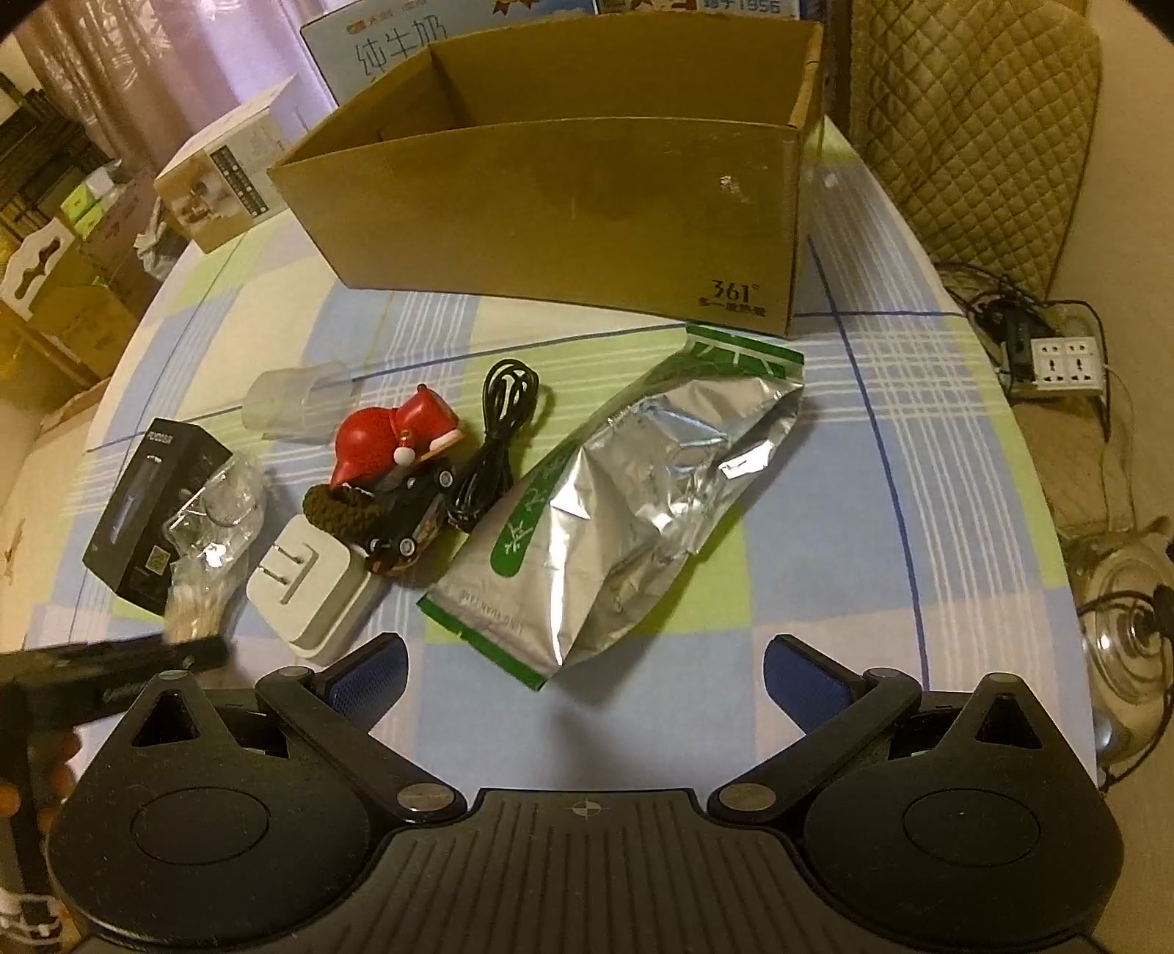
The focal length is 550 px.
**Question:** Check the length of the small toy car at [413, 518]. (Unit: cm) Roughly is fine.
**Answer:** about 6 cm

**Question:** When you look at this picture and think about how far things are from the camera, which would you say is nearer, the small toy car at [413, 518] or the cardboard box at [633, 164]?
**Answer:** the cardboard box

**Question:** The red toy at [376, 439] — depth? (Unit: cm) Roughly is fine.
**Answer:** about 26 cm

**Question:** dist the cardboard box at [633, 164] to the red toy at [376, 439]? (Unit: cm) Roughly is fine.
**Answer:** about 18 cm

